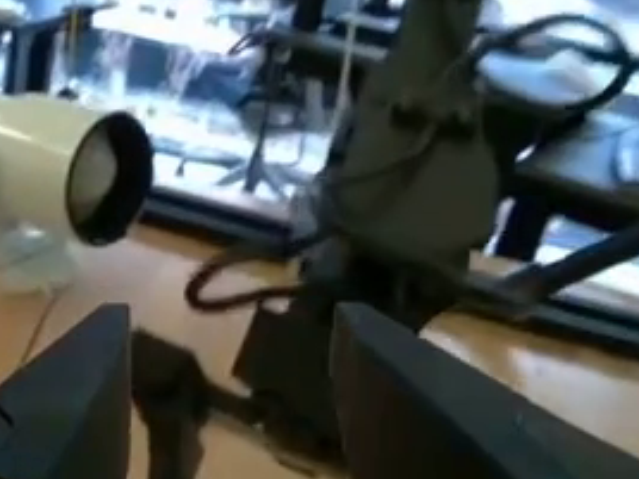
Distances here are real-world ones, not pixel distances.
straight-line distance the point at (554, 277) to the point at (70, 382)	81 centimetres
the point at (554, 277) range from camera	85 centimetres
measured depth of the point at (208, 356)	58 centimetres
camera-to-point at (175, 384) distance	34 centimetres
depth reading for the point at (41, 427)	7 centimetres
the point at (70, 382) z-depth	8 centimetres
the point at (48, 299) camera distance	58 centimetres
